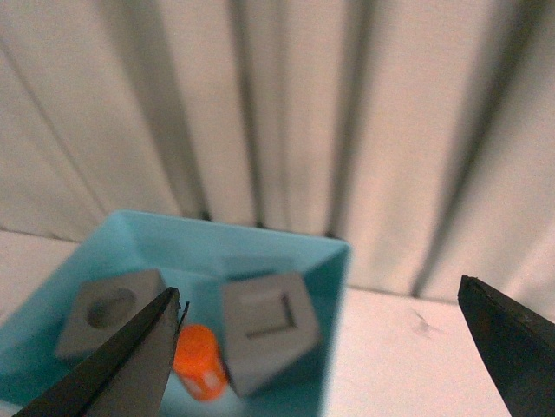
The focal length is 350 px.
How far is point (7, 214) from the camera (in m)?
0.540
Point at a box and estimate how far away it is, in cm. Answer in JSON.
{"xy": [199, 255], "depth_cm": 45.6}
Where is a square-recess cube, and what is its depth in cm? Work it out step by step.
Pixel: (270, 323)
Edges: (260, 278), (278, 376)
Span in the image = sqrt((278 - 260)**2 + (376 - 278)**2) = 100 px
Actual span ~ 9.7 cm
Depth = focal length * actual span / span in the image = 350 * 9.7 / 100 = 33.9 cm
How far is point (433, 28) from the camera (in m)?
0.233
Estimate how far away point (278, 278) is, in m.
0.368
